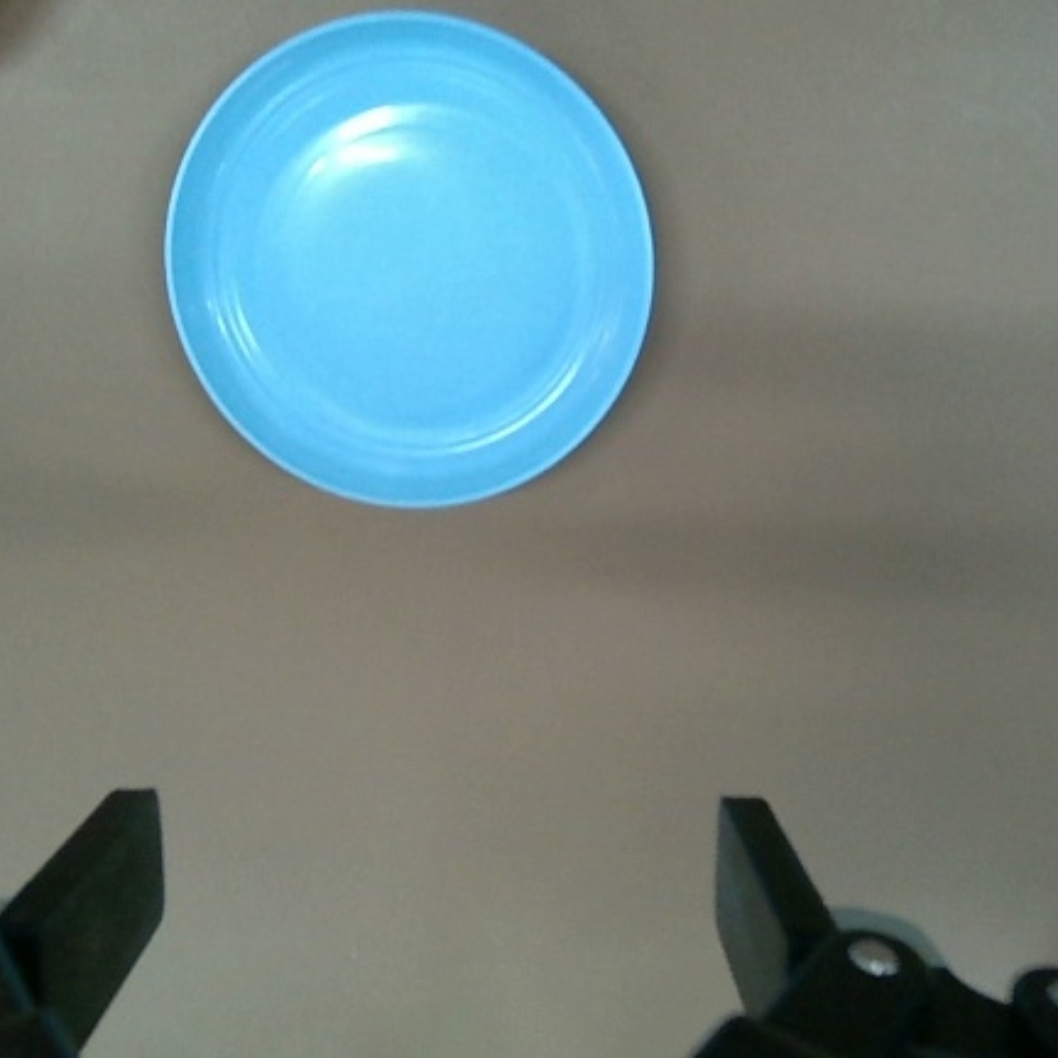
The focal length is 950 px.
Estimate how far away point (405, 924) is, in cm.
52.2
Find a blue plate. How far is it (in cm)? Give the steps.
Position in the image: (410, 231)
Edges: (410, 13), (410, 505)
Apparent span = 505 - 13 = 492 px
Physical span ≈ 20.1 cm
Depth = focal length · physical span / apparent span = 950 · 20.1 / 492 = 38.8 cm
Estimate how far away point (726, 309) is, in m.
0.413
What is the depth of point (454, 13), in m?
0.378
